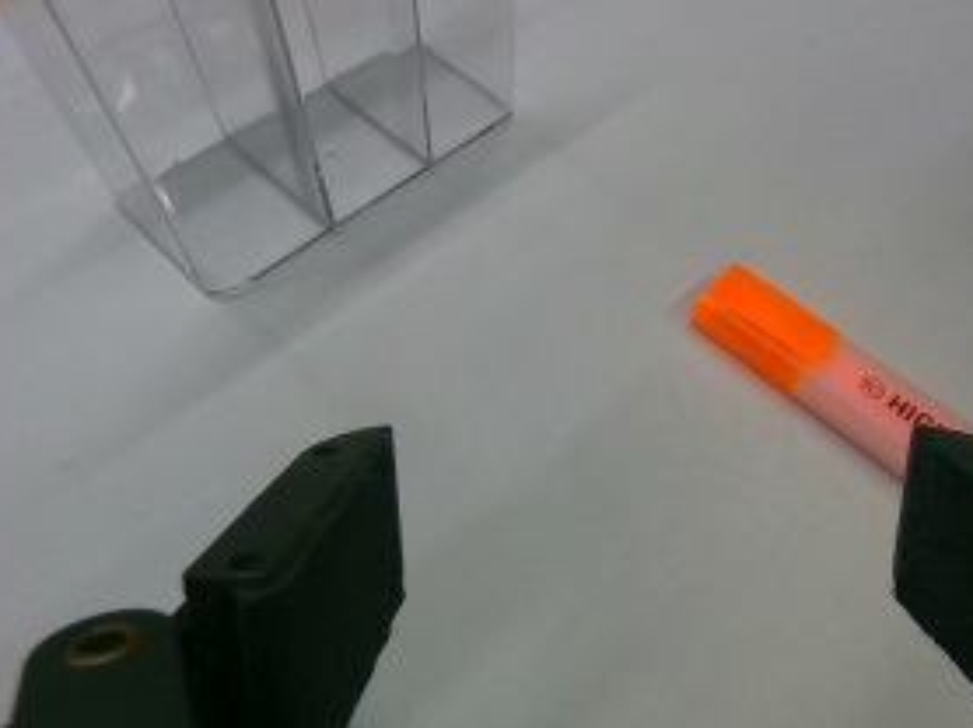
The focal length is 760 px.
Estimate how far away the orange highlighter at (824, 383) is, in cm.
22.8
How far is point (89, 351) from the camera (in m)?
0.215
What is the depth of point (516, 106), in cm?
28.1
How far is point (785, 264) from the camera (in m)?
0.254
